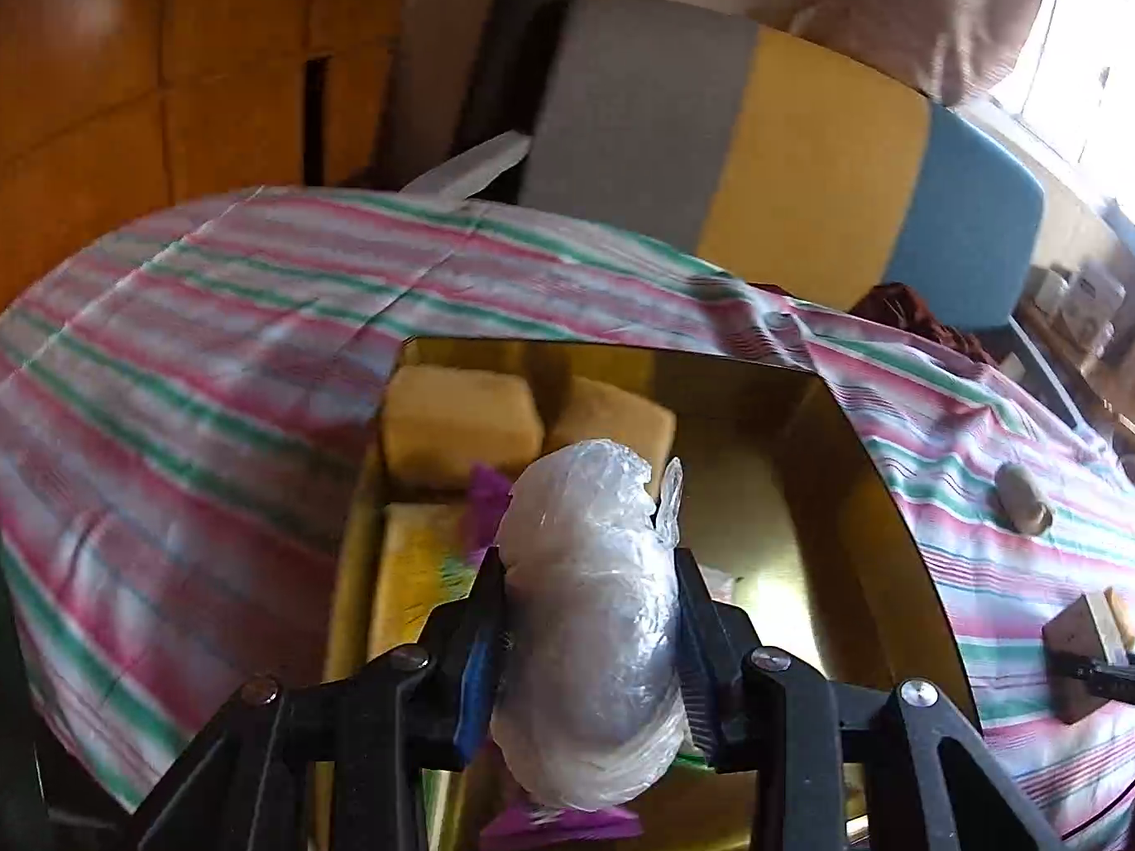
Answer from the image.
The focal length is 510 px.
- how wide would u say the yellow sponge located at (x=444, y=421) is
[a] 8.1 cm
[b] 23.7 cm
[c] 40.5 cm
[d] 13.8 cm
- a
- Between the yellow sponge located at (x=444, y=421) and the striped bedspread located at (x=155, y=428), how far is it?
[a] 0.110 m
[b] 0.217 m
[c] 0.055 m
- b
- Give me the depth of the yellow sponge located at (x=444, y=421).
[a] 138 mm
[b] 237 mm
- b
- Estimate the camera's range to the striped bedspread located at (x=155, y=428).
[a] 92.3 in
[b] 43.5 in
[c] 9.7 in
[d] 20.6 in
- c
